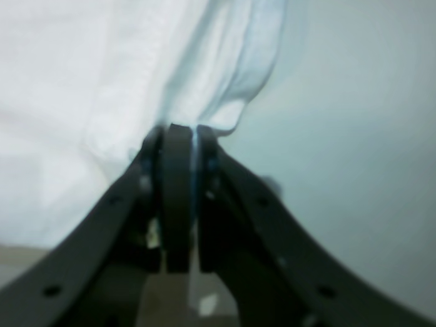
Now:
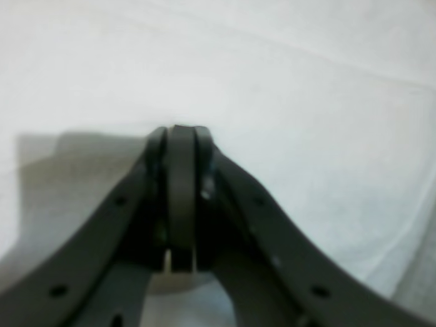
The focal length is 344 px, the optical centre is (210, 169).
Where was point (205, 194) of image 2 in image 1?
moved
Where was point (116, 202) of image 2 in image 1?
on the gripper
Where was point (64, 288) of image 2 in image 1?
on the gripper
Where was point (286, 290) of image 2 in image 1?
on the gripper
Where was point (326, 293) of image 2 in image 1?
on the gripper
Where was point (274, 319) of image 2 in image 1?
on the gripper
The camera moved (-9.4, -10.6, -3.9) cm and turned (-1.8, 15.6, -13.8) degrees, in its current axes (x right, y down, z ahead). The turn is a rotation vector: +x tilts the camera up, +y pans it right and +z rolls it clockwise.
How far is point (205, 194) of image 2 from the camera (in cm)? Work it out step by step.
Match in image 1: it moved, so can't triangulate
Estimated depth ≈ 9.6 cm
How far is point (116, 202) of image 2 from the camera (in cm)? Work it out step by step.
Match in image 1: it moves with the camera, so can't triangulate
Estimated depth ≈ 8.6 cm
